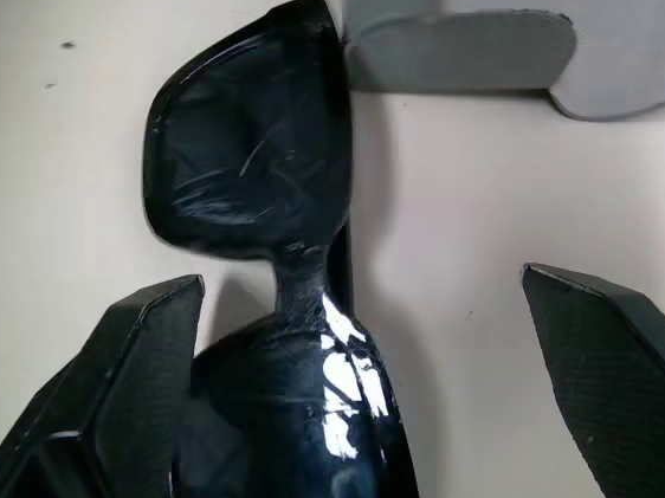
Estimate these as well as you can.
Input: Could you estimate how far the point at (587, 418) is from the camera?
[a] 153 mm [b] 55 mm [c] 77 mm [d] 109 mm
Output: [c] 77 mm
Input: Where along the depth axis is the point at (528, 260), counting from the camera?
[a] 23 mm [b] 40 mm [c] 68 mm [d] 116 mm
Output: [d] 116 mm
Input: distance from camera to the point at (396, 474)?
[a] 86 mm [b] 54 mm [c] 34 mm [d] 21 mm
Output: [a] 86 mm
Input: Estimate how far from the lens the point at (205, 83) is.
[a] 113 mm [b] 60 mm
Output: [a] 113 mm
